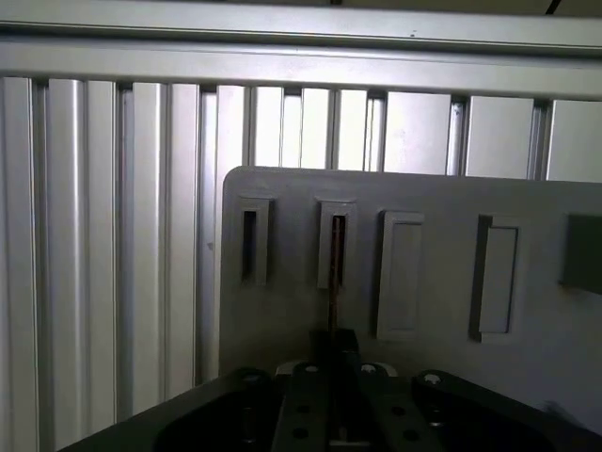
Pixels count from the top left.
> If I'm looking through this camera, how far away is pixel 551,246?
approx. 17.2 centimeters
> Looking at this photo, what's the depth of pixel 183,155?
approx. 17.7 centimeters
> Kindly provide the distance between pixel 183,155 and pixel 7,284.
approx. 10.9 centimeters
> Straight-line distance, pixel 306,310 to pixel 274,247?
approx. 3.3 centimeters
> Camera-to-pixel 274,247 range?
approx. 17.1 centimeters
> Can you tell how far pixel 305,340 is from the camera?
approx. 17.6 centimeters
